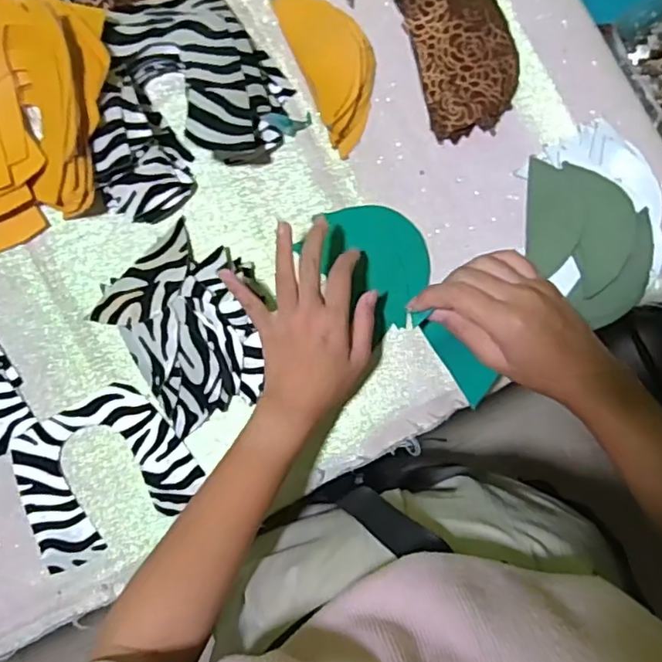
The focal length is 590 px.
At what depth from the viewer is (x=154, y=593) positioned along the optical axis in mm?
357

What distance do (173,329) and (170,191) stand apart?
0.117 m

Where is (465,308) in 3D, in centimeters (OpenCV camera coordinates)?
(8.0, -1.2, 36.6)

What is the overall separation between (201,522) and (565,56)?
46.3 centimetres

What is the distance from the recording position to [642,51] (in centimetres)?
62.9

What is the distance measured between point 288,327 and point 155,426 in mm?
156

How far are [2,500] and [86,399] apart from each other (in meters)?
0.112

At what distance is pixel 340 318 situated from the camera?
0.437 m

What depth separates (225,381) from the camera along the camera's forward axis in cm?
48.9

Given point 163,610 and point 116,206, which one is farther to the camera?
point 116,206

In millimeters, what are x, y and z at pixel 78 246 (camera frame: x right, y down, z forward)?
(-221, -72, 508)

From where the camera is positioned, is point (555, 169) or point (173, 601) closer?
point (173, 601)

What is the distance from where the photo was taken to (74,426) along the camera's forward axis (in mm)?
497

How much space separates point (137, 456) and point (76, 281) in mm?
161

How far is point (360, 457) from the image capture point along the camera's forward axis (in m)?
0.506

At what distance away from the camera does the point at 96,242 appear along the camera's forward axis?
50.6 cm

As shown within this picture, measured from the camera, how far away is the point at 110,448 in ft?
1.631

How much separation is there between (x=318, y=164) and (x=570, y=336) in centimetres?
26.0

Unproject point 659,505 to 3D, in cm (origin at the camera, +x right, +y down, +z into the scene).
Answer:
(20.1, 10.9, 37.3)

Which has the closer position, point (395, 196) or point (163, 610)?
point (163, 610)

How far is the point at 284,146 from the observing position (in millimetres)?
520
